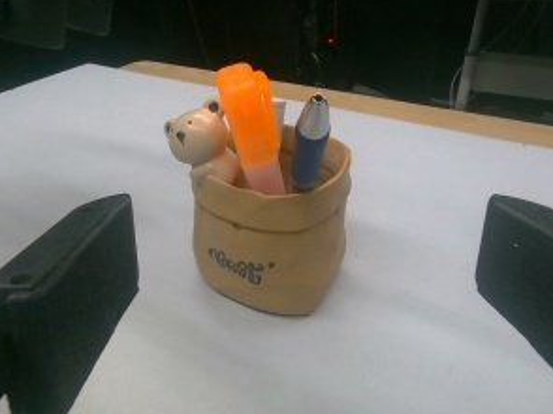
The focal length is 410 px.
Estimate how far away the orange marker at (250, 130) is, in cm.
16.8
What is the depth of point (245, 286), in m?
0.206
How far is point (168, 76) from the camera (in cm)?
62.5
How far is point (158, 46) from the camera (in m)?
1.420
